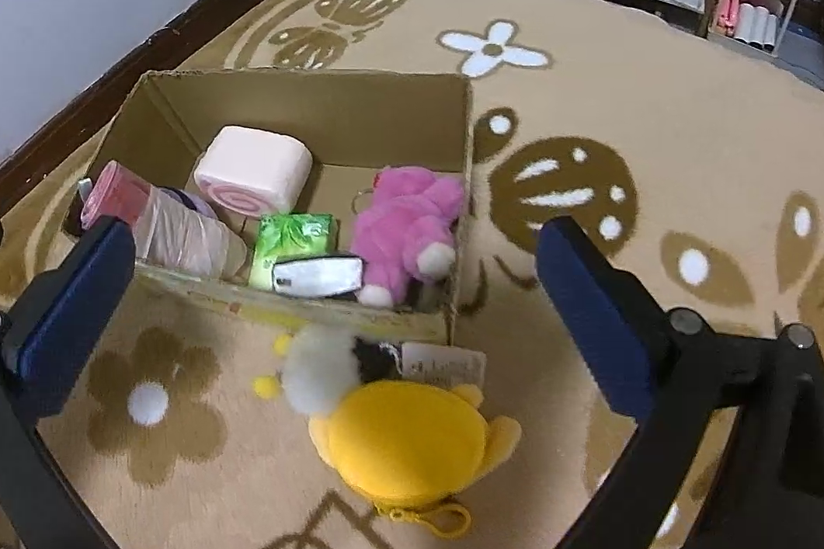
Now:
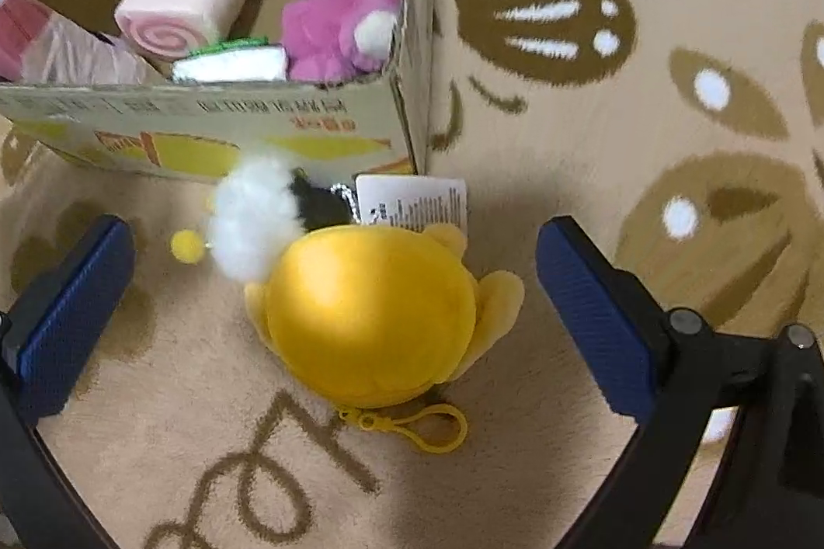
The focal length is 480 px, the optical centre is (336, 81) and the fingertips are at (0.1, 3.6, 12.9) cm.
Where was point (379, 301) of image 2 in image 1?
[413, 437]
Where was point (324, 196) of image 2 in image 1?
[374, 351]
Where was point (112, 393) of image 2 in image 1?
[183, 485]
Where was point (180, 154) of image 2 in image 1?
[258, 313]
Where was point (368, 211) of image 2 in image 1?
[409, 366]
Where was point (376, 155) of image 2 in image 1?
[421, 335]
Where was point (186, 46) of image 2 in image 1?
[259, 211]
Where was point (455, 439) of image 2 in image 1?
[461, 528]
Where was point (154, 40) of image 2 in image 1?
[229, 201]
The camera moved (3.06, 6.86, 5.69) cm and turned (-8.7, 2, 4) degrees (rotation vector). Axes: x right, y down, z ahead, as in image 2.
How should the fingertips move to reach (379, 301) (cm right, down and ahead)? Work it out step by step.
In image 1: (413, 437)
Lens distortion: too large to triangulate
Depth by eye ≈ 16.5 cm
Right of the camera ≈ 1.6 cm
Down from the camera ≈ 8.2 cm
Offset = (right, down, depth) − fingertips = (1.6, 8.2, 16.5) − (0.1, 3.6, 12.9) = (1.5, 4.6, 3.6) cm
Between the fingers? no
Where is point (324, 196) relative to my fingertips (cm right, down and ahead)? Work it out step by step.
In image 1: (374, 351)
Lens distortion: too large to triangulate
Depth by eye ≈ 22.6 cm
Right of the camera = (x − centre x) × depth ÷ focal length = (324 − 336) × 22.6 ÷ 480 = -0.6 cm
Down from the camera = (y − centre y) × depth ÷ focal length = (196 − 81) × 22.6 ÷ 480 = 5.4 cm
Offset = (right, down, depth) − fingertips = (-0.6, 5.4, 22.6) − (0.1, 3.6, 12.9) = (-0.7, 1.8, 9.7) cm
Between the fingers? no
